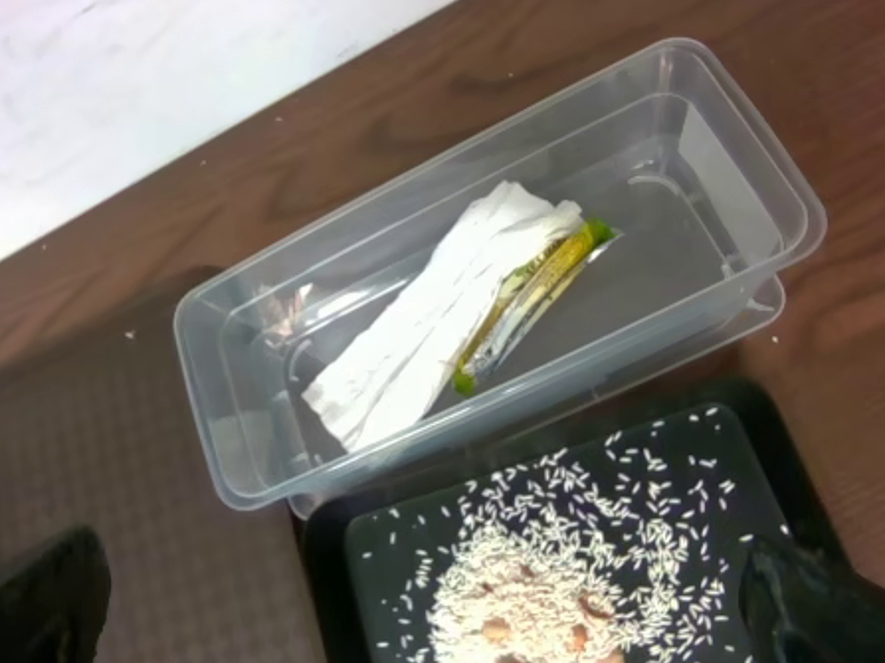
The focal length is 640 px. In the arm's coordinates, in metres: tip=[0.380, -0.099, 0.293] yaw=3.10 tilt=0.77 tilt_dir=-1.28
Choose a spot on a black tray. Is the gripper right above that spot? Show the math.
Black tray: at (741, 438)
Spot straight below the gripper: (574, 553)
Gap right in the image ~ 0.095 m
Gap up in the image ~ 0.062 m
Image right, in the arm's axes = (cos(yaw), sin(yaw)) = (cos(3.10), sin(3.10)) = (-0.999, 0.042)
Image up, in the arm's axes = (-sin(yaw), cos(yaw)) = (-0.042, -0.999)
Move = gap right * image right + gap up * image up = 0.095 * (-0.999, 0.042) + 0.062 * (-0.042, -0.999) = (-0.098, -0.058) m
New position = tip + move = (0.380, -0.099) + (-0.098, -0.058) = (0.282, -0.157) m
Length of the move = sqrt((-0.098)**2 + (-0.058)**2) = 0.114 m
Lined up (within 0.02 m)? 0.114 >= 0.02, so no
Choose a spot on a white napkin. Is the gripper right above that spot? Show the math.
White napkin: at (371, 394)
Spot straight below the gripper: (574, 553)
Gap right in the image ~ -0.119 m
Gap up in the image ~ 0.095 m
Image right, in the arm's axes = (cos(yaw), sin(yaw)) = (cos(3.10), sin(3.10)) = (-0.999, 0.042)
Image up, in the arm's axes = (-sin(yaw), cos(yaw)) = (-0.042, -0.999)
Move = gap right * image right + gap up * image up = -0.119 * (-0.999, 0.042) + 0.095 * (-0.042, -0.999) = (0.115, -0.100) m
New position = tip + move = (0.380, -0.099) + (0.115, -0.100) = (0.495, -0.199) m
Length of the move = sqrt(0.115**2 + (-0.100)**2) = 0.152 m
Lined up (within 0.02 m)? 0.152 >= 0.02, so no
